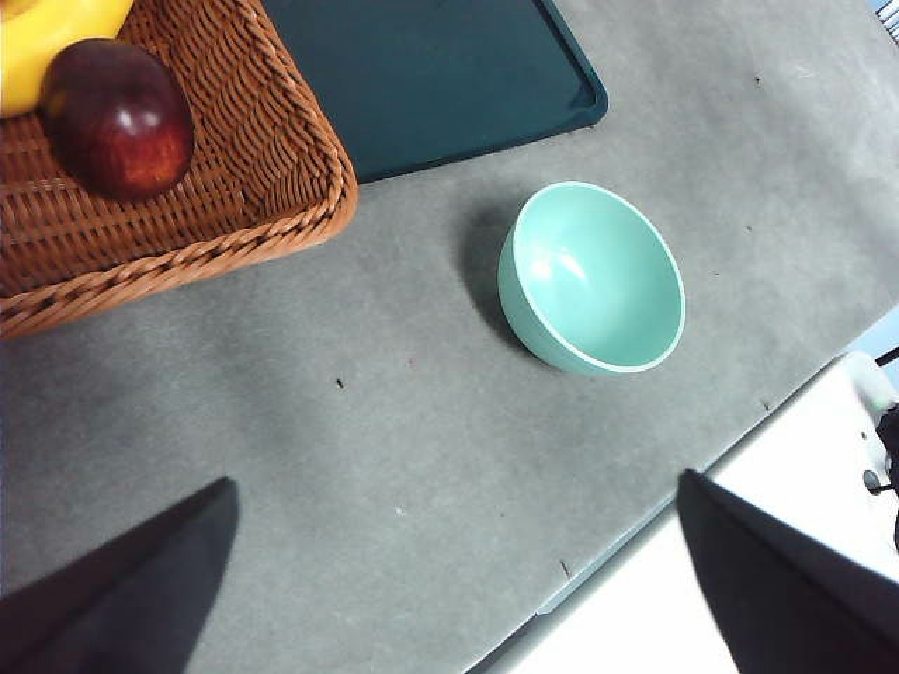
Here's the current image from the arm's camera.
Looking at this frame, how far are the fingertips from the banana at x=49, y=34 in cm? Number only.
28.4
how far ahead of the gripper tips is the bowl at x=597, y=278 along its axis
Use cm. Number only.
30.6
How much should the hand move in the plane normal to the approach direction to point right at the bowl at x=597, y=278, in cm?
9.0 to the right, 4.1 down
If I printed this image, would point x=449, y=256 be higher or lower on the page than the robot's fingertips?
higher
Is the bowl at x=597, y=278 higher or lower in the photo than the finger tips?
higher
